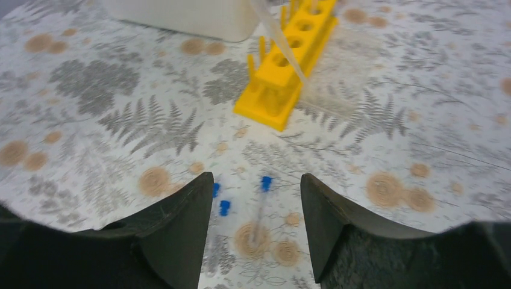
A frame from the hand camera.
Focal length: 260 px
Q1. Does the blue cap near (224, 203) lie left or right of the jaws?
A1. left

